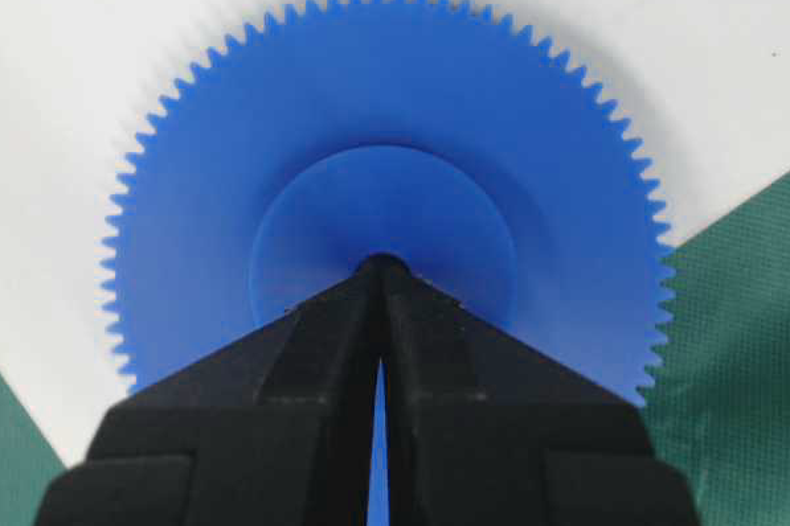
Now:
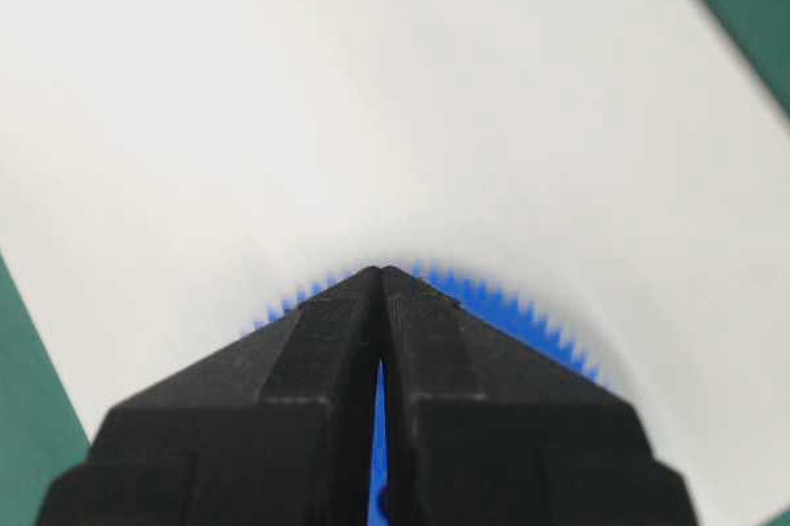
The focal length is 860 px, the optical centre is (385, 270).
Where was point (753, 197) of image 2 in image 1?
out of view
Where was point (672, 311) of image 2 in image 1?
[570, 34]
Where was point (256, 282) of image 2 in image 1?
[48, 36]
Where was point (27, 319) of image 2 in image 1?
out of view
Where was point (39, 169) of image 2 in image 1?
out of view
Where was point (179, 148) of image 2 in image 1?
out of view
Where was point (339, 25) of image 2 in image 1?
out of view
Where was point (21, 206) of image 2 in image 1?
out of view
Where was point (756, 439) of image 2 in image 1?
[666, 183]
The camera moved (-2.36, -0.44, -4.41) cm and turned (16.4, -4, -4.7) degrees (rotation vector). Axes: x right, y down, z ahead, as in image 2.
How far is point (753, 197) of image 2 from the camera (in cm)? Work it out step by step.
Same point in image 1: out of view, so can't triangulate
Depth ≈ 24.8 cm
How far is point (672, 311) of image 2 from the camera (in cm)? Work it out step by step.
Same point in image 1: (570, 34)
Lens distortion: small
Corrected for the turn = (570, 34) rotated by (-16.4, 4, 4.7) degrees = (635, 302)
Parallax in x = 635 - 672 = -37 px
Pixels from centre = 635 - 385 = 250 px
Depth = (focal length · move right - pixels from centre · move ahead) / parallax = (860 · (-2.36) - 250 · (-4.41)) / (-37) = (-2029.6 - (-1102.5)) / (-37) = -927.1 / (-37) = 25.1 cm
